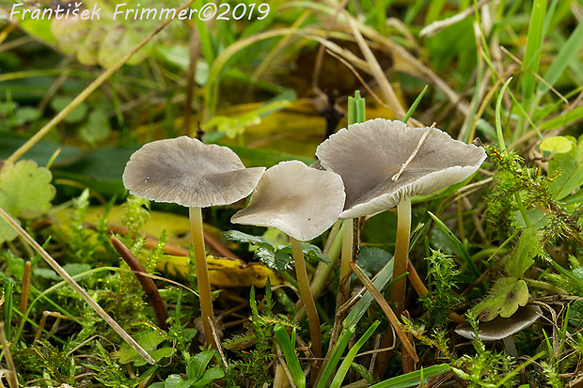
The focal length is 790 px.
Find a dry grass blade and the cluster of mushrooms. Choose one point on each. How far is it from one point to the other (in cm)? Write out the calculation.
Dry grass blade: at (385, 309), depth ~ 14.5 cm
Cluster of mushrooms: at (307, 192), depth ~ 14.1 cm
Gap in the image plane ~ 2.6 cm
Depth gap = 14.5 - 14.1 = 0.4 cm
Straight-line distance = sqrt(gap in the image plane**2 + depth gap**2) = sqrt(2.6**2 + 0.4**2) = 2.6 cm
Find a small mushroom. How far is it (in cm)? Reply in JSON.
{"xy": [191, 191], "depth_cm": 13.9}
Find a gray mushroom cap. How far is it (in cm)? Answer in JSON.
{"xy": [387, 158], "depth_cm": 14.5}
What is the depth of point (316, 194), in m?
0.14
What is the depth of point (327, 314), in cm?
16.8
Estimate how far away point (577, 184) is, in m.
0.16
